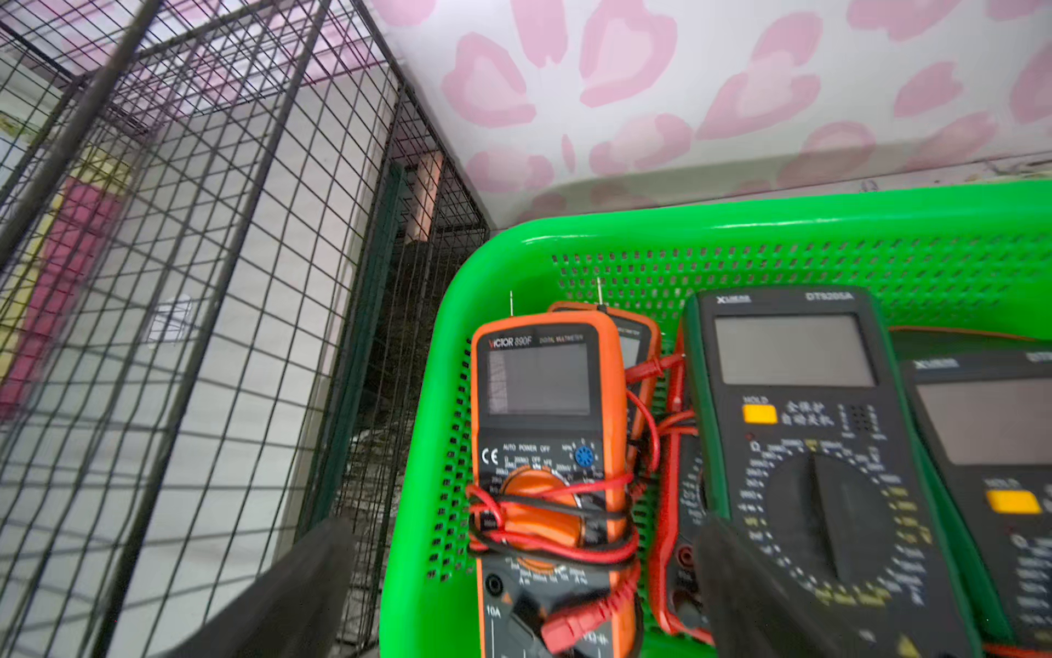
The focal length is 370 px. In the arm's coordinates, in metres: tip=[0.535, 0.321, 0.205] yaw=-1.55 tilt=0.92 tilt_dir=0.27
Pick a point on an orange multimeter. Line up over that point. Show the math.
Orange multimeter: pixel (553, 533)
Going straight down, the gripper lands at: (577, 527)
Offset right in the picture ≈ -0.012 m
Offset up in the picture ≈ -0.002 m
Picture right, in the arm's axes = (cos(yaw), sin(yaw)) = (cos(-1.55), sin(-1.55)) = (0.021, -1.000)
Picture up, in the arm's axes = (-sin(yaw), cos(yaw)) = (1.000, 0.021)
Move = offset right × picture right + offset up × picture up = -0.012 × (0.021, -1.000) + (-0.002) × (1.000, 0.021) = (-0.002, 0.012) m
New position = tip + move = (0.535, 0.321) + (-0.002, 0.012) = (0.533, 0.333) m
Length of the move = √((-0.002)² + 0.012²) = 0.012 m
Lined up already (within 0.02 m)? 0.012 < 0.02, so yes
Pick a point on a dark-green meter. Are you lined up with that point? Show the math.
Dark-green meter: pixel (808, 442)
Going straight down, the gripper lands at: (577, 527)
Offset right in the picture ≈ 0.100 m
Offset up in the picture ≈ 0.033 m
Picture right, in the arm's axes = (cos(yaw), sin(yaw)) = (cos(-1.55), sin(-1.55)) = (0.021, -1.000)
Picture up, in the arm's axes = (-sin(yaw), cos(yaw)) = (1.000, 0.021)
Move = offset right × picture right + offset up × picture up = 0.100 × (0.021, -1.000) + 0.033 × (1.000, 0.021) = (0.035, -0.099) m
New position = tip + move = (0.535, 0.321) + (0.035, -0.099) = (0.570, 0.222) m
Length of the move = √(0.035² + (-0.099)²) = 0.105 m
Lined up (within 0.02 m)? 0.105 ≥ 0.02, so no
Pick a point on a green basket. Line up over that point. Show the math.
Green basket: pixel (948, 252)
Going straight down, the gripper lands at: (577, 527)
Offset right in the picture ≈ 0.184 m
Offset up in the picture ≈ 0.117 m
Picture right, in the arm's axes = (cos(yaw), sin(yaw)) = (cos(-1.55), sin(-1.55)) = (0.021, -1.000)
Picture up, in the arm's axes = (-sin(yaw), cos(yaw)) = (1.000, 0.021)
Move = offset right × picture right + offset up × picture up = 0.184 × (0.021, -1.000) + 0.117 × (1.000, 0.021) = (0.121, -0.182) m
New position = tip + move = (0.535, 0.321) + (0.121, -0.182) = (0.656, 0.139) m
Length of the move = √(0.121² + (-0.182)²) = 0.219 m
Lined up already (within 0.02 m)? 0.219 ≥ 0.02, so no
